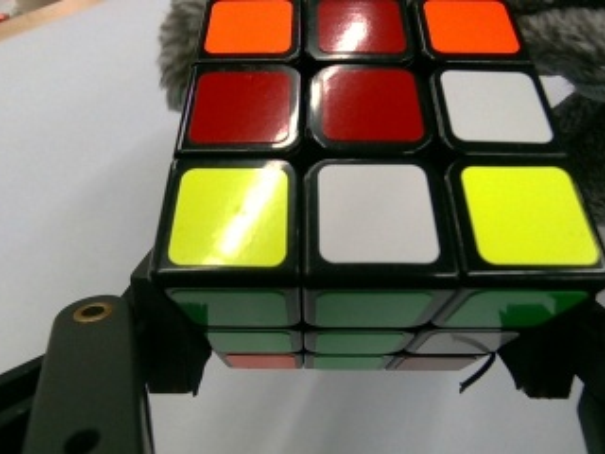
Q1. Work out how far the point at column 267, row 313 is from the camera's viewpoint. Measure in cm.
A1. approx. 6.7 centimeters

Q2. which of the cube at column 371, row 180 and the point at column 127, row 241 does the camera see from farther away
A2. the point at column 127, row 241

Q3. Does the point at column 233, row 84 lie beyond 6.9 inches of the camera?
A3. no

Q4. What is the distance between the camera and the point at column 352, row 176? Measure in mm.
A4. approx. 66 millimeters

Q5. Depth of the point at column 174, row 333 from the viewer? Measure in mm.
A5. approx. 75 millimeters

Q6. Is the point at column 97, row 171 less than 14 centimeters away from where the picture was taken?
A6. no

